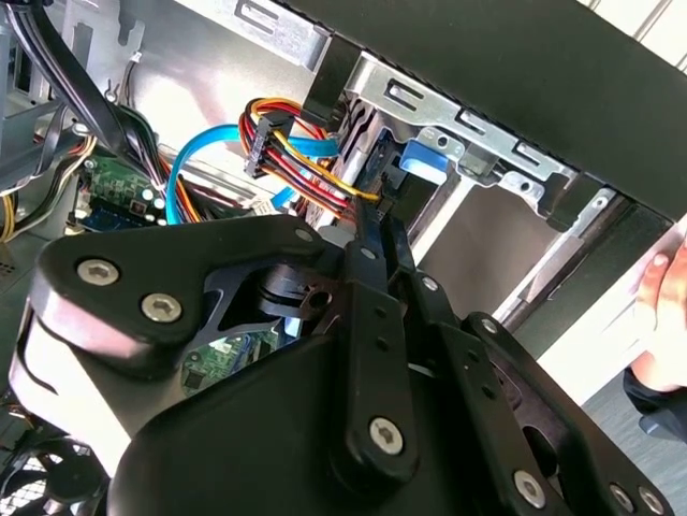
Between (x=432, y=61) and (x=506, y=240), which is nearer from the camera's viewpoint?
(x=432, y=61)

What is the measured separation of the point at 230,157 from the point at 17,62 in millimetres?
140

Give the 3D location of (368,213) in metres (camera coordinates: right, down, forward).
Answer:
(0.009, -0.015, 0.148)

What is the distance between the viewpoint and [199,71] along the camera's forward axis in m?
0.280

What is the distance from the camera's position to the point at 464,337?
0.100 meters

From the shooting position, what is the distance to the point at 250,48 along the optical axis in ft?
0.895

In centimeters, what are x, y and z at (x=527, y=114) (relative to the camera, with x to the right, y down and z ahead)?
(5.5, -4.2, 12.6)

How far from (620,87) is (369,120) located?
94 millimetres

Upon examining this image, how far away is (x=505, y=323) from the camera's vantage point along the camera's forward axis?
17.3 cm

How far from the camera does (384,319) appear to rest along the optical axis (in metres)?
0.091

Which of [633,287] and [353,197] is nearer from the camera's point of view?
[353,197]

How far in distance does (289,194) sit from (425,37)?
154 millimetres

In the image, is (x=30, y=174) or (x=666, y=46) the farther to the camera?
(x=666, y=46)

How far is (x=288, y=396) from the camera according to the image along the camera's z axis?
2.82 inches

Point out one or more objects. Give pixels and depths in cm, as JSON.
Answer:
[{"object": "blue rail", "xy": [422, 162], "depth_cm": 14.5}]

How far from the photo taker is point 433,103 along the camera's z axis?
5.04 inches

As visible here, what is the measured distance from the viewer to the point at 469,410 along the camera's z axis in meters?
0.078

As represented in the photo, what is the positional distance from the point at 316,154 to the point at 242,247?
0.106 metres
